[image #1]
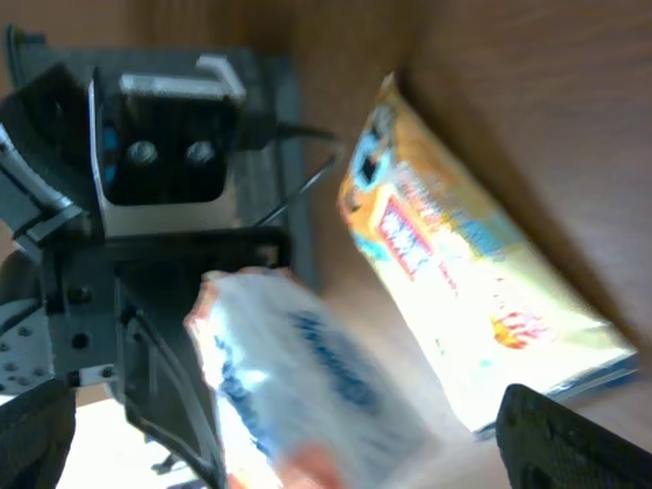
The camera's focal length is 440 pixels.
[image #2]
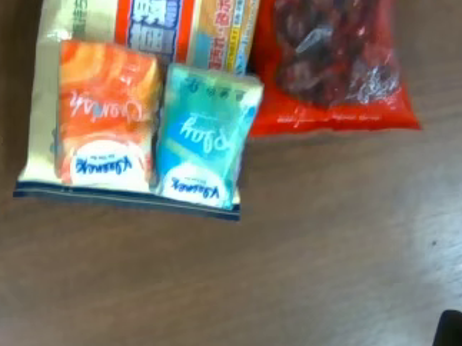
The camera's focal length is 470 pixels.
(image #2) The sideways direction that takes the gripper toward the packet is right.
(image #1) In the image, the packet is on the right.
